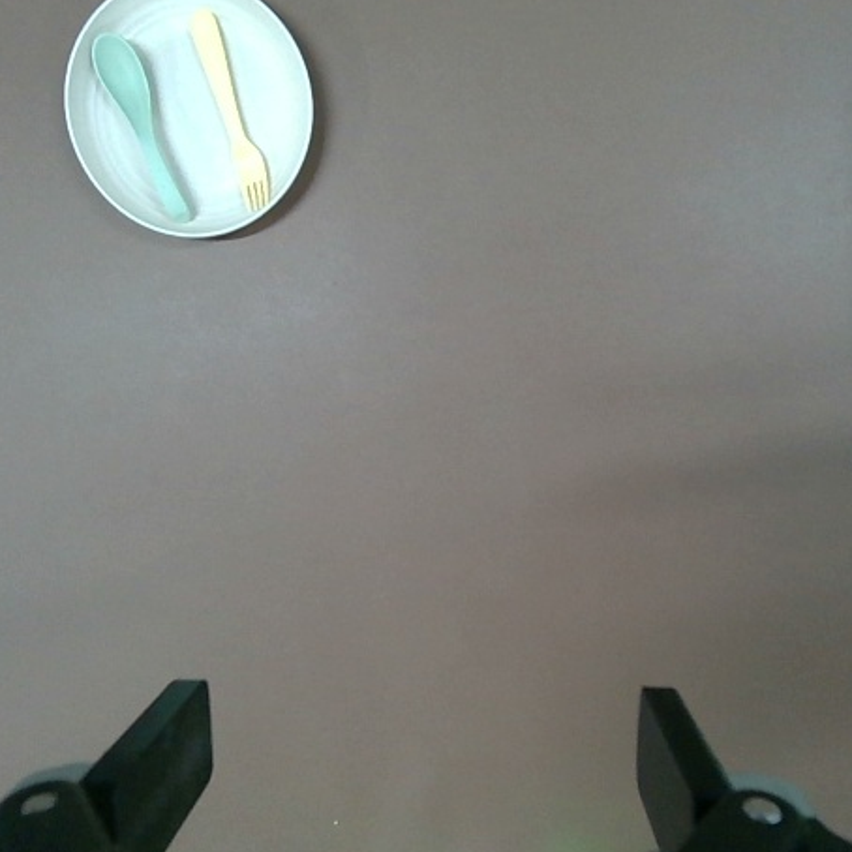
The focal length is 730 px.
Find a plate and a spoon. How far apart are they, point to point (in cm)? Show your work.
Plate: at (271, 79), depth ≈ 58.9 cm
Spoon: at (117, 64), depth ≈ 57.9 cm
Offset across the image ≈ 12.2 cm
Depth offset = 58.9 - 57.9 = 1.0 cm
Total distance = √(offset across the image² + depth offset²) = √(12.2² + 1.0²) = 12.2 cm
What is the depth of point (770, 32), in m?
0.581
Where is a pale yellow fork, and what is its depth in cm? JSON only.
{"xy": [205, 27], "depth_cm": 58.1}
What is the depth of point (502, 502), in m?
0.643
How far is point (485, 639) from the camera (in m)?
0.663
